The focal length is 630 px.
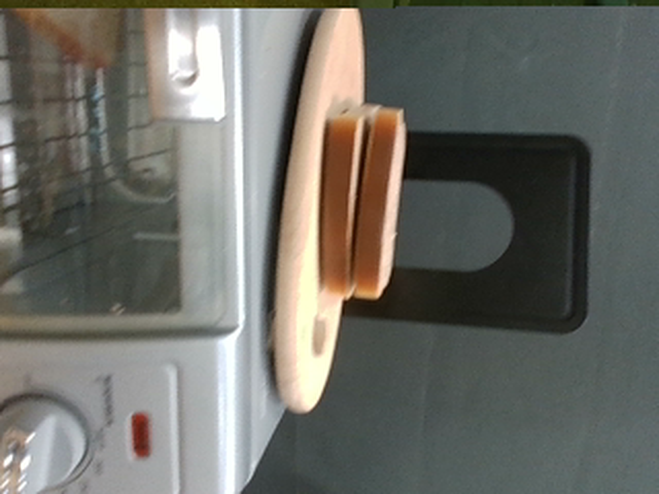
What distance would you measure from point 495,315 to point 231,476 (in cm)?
17.7

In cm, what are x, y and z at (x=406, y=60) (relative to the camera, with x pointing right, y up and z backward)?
(5.6, 15.4, -52.8)

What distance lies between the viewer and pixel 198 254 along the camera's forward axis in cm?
24.0

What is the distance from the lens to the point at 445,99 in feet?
1.74

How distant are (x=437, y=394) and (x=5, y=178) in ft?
1.31

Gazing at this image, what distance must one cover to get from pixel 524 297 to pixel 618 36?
0.26 meters

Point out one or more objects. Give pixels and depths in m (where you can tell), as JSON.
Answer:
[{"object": "oven", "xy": [124, 186]}, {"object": "stand", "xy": [484, 227], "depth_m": 0.562}, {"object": "slices", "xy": [367, 202], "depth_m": 0.274}, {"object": "board", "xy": [314, 206], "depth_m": 0.269}]

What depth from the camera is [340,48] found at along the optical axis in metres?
0.30

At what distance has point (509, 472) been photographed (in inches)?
23.07

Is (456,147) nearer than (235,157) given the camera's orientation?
No

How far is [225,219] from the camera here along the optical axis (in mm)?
237

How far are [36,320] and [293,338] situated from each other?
0.10m

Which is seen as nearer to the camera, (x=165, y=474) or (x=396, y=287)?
(x=165, y=474)

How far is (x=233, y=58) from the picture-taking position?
223 mm

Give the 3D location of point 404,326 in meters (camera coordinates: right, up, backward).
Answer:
(0.060, -0.075, -0.574)

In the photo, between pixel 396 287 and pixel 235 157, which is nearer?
pixel 235 157

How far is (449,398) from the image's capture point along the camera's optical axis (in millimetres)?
580

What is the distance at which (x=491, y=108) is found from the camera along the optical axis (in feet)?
1.72
